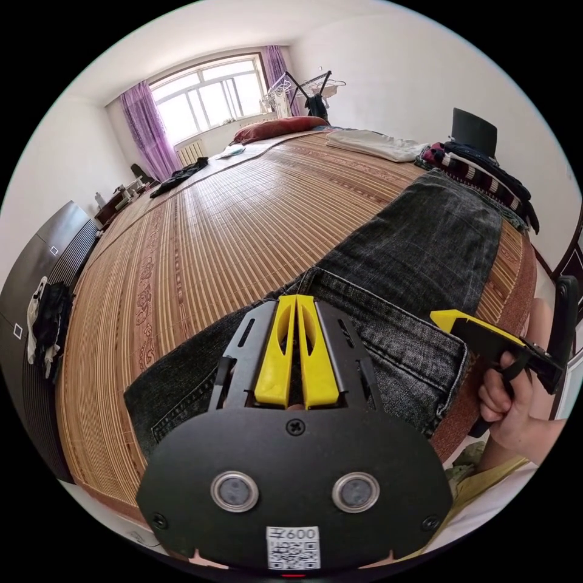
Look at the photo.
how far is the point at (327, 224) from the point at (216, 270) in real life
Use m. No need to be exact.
Approx. 0.33 metres.
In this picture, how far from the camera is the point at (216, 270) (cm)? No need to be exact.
Approx. 42 centimetres.
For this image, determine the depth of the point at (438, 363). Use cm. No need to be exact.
Approx. 17 centimetres.
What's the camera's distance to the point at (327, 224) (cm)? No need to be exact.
Approx. 45 centimetres.
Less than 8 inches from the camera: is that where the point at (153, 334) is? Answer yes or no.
No.
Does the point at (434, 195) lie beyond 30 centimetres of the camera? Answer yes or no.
Yes.
